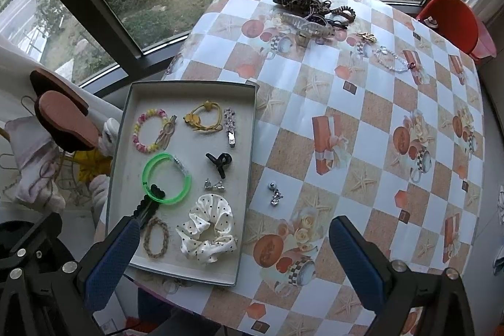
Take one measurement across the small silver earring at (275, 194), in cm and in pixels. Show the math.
True size ≈ 3.4 cm
Edge pixels: (274, 182), (277, 205)
Size in the image = √((277 - 274)² + (205 - 182)²) = 23 px
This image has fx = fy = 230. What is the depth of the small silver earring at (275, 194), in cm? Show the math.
Distance = focal length × true size / size in the image = 230 × 3.4 / 23 = 34.0 cm
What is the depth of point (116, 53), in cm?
68.8
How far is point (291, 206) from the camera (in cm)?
32.2
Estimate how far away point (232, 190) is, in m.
0.33
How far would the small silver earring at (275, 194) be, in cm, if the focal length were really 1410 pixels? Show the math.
Distance = focal length × true size / size in the image = 1410 × 3.4 / 23 = 208.4 cm
